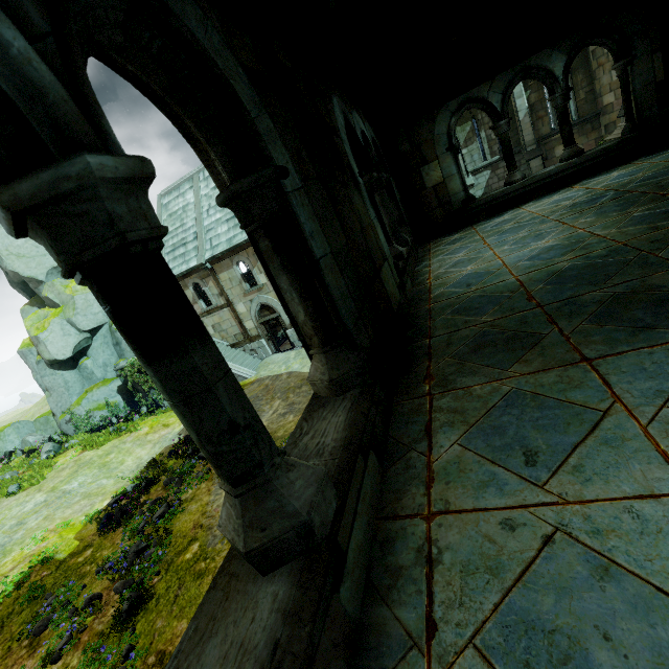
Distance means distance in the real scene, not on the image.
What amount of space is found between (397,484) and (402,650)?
644mm

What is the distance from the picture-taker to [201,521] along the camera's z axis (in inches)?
413

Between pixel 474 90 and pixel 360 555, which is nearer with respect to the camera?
pixel 360 555

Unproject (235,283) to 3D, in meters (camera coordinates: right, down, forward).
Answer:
(-6.43, -3.30, 21.77)

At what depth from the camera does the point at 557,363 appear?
6.25ft

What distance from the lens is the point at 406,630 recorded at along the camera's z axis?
106cm

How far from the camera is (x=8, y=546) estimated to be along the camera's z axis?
1311 centimetres

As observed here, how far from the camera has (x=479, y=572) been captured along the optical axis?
1.12 meters

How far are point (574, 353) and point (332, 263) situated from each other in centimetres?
148

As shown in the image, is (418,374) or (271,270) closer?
(271,270)

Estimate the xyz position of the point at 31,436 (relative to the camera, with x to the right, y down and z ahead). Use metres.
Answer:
(-21.32, 7.18, 23.56)

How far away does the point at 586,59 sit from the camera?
55.1ft

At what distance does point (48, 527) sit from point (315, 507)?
59.6ft

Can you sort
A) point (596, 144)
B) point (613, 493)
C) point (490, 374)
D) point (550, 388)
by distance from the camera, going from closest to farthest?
1. point (613, 493)
2. point (550, 388)
3. point (490, 374)
4. point (596, 144)

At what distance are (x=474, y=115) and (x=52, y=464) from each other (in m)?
30.4

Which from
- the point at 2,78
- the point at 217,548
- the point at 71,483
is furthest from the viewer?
the point at 71,483

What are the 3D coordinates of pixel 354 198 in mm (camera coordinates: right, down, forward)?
(185, -1238, 3035)

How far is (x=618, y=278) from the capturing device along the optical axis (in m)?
2.46

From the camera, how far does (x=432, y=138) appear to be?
6.54 metres

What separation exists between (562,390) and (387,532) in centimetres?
113

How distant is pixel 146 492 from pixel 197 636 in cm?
1546

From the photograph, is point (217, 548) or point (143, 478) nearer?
point (217, 548)

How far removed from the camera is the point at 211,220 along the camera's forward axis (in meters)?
21.9
